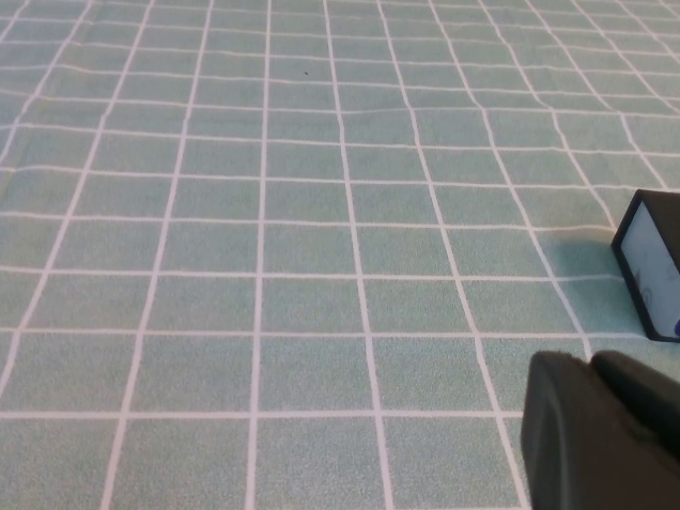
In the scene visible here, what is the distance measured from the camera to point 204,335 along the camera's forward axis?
27.0 centimetres

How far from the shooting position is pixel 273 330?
0.901 feet

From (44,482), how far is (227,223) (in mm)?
150

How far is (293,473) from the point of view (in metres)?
0.226

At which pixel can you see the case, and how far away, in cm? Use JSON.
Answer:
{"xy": [651, 279], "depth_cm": 30.2}

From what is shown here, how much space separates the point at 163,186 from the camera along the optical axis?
0.346 metres

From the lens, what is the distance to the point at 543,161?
0.398 meters

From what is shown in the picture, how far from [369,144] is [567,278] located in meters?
0.144

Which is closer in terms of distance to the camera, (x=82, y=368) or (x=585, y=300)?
(x=82, y=368)

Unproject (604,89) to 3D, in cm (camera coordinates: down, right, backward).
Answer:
(-12.0, 19.2, -48.0)

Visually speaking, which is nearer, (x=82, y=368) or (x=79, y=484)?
(x=79, y=484)

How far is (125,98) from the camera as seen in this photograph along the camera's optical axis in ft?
1.348

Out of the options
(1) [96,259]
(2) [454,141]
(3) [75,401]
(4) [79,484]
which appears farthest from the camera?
(2) [454,141]

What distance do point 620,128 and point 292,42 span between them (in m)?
0.242

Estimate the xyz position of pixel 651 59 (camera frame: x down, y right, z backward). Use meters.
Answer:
(-0.157, 0.249, -0.530)

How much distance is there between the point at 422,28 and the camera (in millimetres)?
536

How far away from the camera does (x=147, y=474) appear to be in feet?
0.725

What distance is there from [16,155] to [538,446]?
0.346 m
